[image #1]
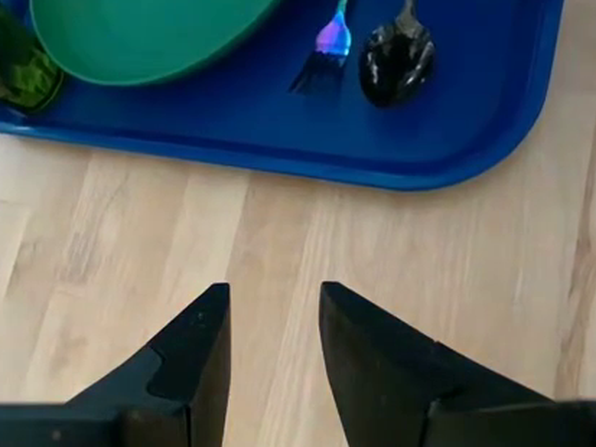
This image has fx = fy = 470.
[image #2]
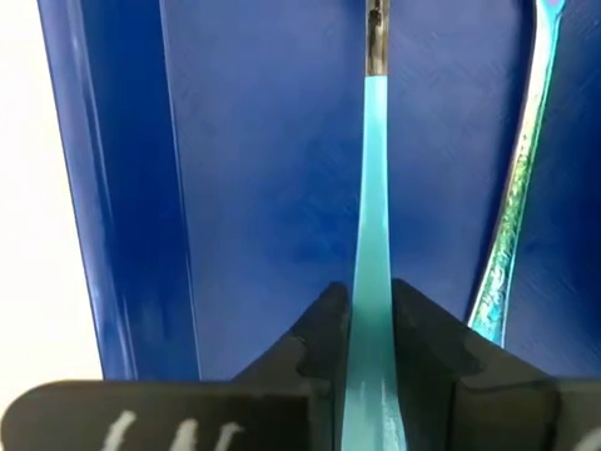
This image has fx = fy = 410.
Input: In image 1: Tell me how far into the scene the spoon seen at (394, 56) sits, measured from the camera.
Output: 27.5cm
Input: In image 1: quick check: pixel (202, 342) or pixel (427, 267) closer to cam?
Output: pixel (202, 342)
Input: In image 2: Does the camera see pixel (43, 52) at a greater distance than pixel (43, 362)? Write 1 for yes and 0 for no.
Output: 0
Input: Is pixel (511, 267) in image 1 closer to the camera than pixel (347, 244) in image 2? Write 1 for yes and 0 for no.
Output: 0
